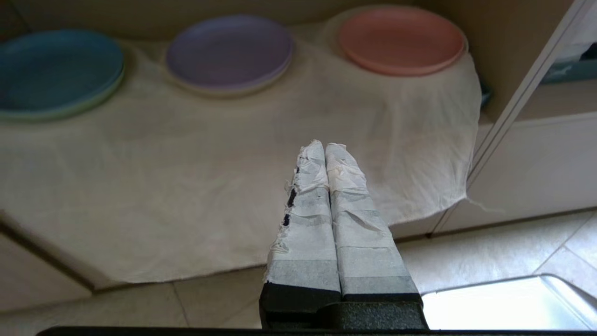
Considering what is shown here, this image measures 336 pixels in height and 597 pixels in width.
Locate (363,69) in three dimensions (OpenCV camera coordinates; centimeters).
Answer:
(10.0, -16.2, 47.8)

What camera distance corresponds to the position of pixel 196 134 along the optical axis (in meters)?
0.424

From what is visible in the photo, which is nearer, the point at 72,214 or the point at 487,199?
the point at 72,214

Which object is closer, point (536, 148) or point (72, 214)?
point (72, 214)

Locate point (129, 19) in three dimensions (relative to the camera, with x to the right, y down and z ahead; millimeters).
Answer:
(-353, -314, 614)

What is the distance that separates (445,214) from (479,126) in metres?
0.273

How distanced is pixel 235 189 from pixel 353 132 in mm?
191

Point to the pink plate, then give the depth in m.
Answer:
[401, 40], 0.535 m

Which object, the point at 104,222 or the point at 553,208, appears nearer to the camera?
the point at 104,222

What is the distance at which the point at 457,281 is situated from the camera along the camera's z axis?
751mm

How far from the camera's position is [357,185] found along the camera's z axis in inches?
4.12

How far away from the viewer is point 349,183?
0.346ft

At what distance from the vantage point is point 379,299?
2.76 inches

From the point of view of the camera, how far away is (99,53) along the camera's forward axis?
1.661 ft

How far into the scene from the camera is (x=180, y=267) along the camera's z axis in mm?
450

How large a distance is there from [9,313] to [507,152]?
1174mm

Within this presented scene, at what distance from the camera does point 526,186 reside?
0.668 metres

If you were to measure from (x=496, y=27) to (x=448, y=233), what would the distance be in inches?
21.17
